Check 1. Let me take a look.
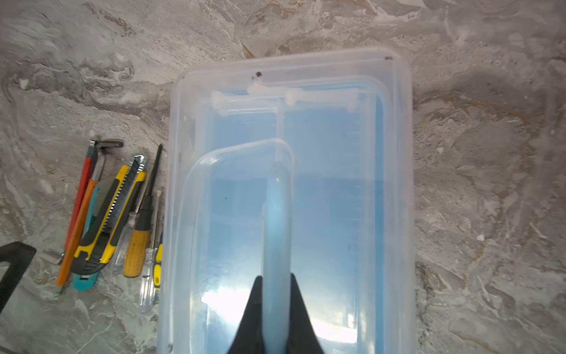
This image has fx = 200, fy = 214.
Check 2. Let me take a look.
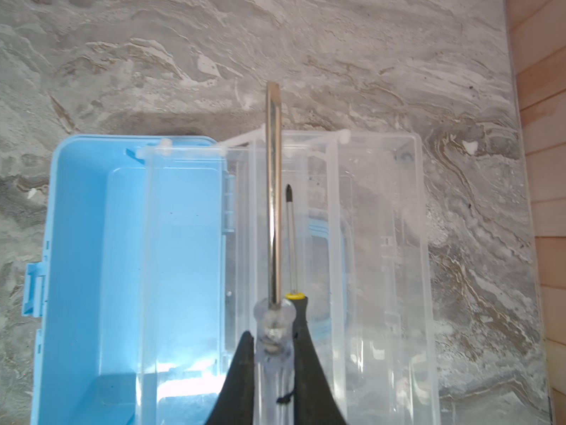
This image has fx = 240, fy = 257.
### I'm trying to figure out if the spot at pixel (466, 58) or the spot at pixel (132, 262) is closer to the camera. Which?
spot at pixel (132, 262)

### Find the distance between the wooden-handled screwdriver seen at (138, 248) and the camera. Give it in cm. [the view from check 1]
25.1

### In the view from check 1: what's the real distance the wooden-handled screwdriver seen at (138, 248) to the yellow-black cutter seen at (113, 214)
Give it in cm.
5.5

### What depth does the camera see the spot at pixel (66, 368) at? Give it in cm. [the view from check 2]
20.8

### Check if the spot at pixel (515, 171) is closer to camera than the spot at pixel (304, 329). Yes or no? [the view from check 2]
no

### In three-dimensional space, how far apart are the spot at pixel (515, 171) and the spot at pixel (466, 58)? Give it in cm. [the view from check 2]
15.9

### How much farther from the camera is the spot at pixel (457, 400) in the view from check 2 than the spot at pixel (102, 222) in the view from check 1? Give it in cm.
4.3

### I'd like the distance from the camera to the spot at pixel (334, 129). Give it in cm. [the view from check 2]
31.0

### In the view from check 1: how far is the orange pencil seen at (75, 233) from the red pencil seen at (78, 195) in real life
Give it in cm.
5.1

